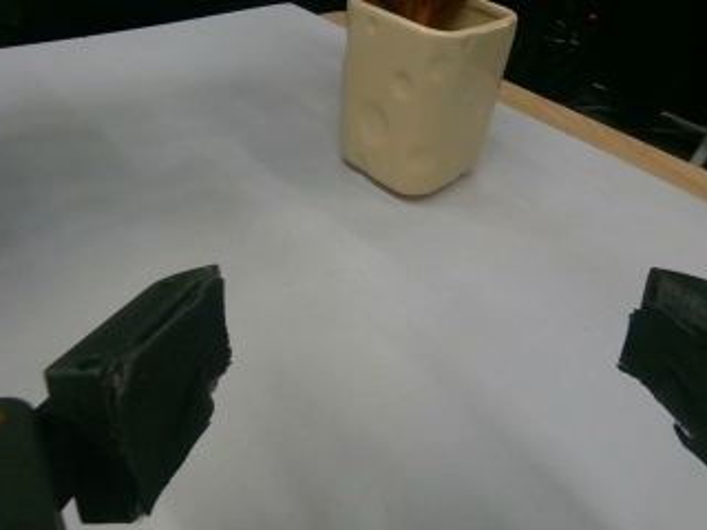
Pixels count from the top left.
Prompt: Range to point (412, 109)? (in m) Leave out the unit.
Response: 0.27

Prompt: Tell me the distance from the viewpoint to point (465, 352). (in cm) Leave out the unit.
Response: 23

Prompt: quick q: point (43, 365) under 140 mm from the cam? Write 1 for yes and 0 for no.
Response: 0

